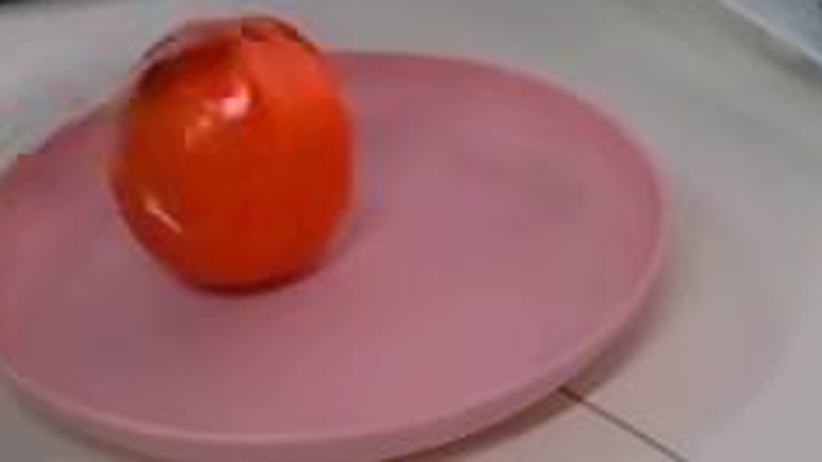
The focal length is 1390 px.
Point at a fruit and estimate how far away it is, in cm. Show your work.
Pixel: (232, 159)
Endpoints: (232, 22), (232, 292)
Apparent span = 292 - 22 = 270 px
Real span ~ 7.4 cm
Distance from the camera = focal length * real span / apparent span = 1390 * 7.4 / 270 = 38.1 cm
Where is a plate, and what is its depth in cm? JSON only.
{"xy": [494, 239], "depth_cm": 40.7}
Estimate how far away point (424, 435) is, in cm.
33.4
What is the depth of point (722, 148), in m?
0.440
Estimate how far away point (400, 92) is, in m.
0.476
